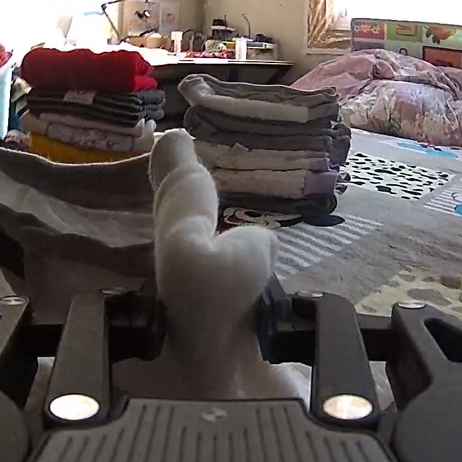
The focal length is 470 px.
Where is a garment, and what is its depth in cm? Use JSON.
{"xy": [278, 103], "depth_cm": 67.3}
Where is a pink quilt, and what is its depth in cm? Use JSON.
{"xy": [430, 103], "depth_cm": 142.1}
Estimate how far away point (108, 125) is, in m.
0.705
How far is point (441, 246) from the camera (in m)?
0.547
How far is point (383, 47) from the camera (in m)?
1.821
